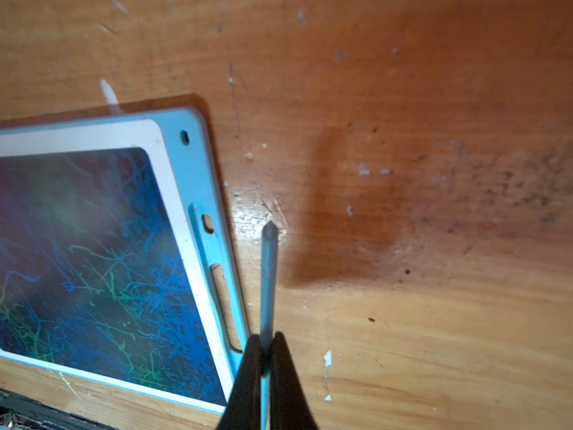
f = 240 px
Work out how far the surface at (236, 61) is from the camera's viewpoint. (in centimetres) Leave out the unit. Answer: 7.2
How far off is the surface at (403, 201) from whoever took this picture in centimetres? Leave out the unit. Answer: 8.3
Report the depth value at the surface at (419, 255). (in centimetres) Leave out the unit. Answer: 9.1
